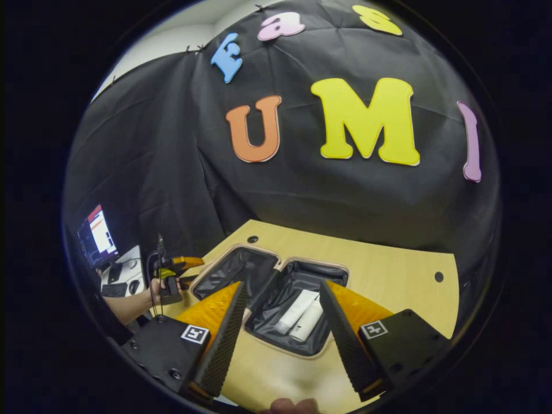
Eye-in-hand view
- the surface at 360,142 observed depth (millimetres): 594
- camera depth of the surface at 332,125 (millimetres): 617
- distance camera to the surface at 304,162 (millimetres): 762
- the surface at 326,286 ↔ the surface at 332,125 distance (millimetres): 664
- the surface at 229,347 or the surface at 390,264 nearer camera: surface at 229,347
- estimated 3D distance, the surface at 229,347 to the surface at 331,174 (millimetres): 718
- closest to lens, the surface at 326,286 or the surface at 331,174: surface at 326,286
